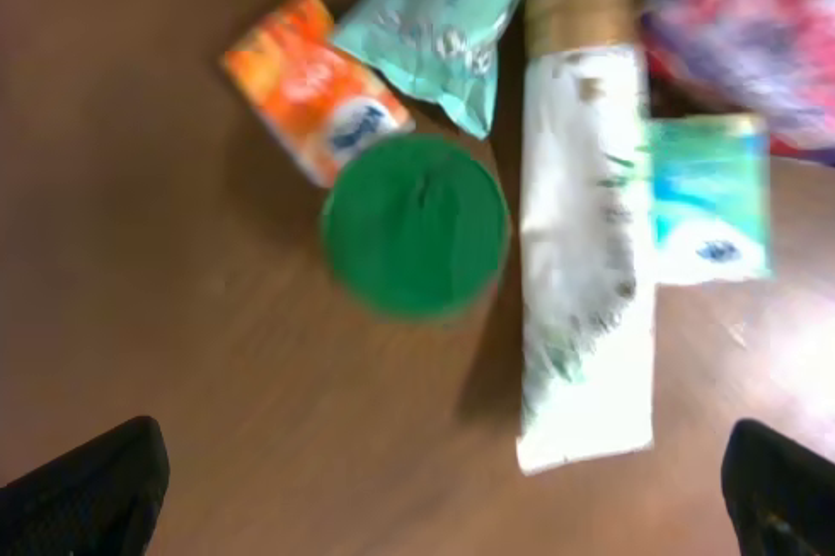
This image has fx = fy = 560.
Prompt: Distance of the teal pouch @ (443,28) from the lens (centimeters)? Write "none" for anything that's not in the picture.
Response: Close to 24.6 centimetres.

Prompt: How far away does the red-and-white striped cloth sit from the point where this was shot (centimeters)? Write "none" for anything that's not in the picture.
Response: none

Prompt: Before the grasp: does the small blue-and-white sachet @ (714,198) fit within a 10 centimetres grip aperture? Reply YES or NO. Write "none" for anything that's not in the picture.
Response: YES

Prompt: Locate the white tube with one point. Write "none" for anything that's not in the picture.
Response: (583,232)

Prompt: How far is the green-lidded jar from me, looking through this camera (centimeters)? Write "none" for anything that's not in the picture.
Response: It's about 20.2 centimetres away.

